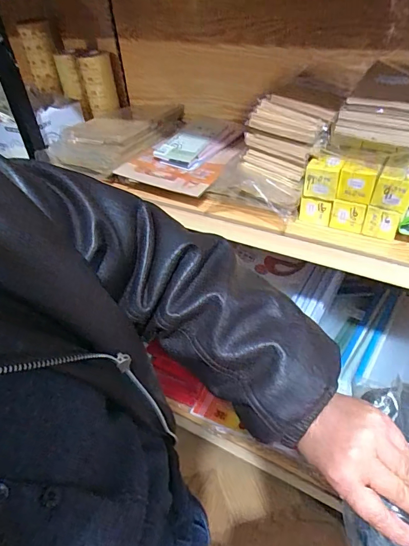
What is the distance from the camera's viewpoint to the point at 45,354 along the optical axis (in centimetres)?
22.4

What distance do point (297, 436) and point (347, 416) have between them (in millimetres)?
48

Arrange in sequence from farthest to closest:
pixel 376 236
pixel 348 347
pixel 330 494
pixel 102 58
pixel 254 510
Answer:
pixel 254 510
pixel 330 494
pixel 102 58
pixel 348 347
pixel 376 236

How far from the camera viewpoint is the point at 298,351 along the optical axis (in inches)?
13.72

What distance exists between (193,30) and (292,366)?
2.537 ft

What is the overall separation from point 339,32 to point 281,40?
0.10 m

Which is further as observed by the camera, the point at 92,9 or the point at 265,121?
the point at 92,9

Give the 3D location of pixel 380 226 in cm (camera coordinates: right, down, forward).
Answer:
(28.0, -7.3, 61.7)

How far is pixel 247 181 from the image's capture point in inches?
26.24

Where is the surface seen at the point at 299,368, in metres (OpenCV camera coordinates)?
(0.084, 0.084, 0.343)

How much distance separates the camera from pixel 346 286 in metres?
0.94

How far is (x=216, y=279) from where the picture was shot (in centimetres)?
36.9

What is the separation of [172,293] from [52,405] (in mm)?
150

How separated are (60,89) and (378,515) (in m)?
1.10

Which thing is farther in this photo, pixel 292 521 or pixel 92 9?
pixel 292 521

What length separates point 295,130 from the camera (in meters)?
0.62

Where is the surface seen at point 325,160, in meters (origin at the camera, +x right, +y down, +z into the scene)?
(0.190, -0.176, 0.612)

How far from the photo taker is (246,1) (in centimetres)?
69.6

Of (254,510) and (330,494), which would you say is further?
(254,510)

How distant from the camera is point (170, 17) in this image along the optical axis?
33.01 inches

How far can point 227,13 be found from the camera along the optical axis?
0.75 meters

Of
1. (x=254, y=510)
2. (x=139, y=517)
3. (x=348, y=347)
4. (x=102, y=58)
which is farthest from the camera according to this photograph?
(x=254, y=510)

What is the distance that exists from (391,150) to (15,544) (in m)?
0.62
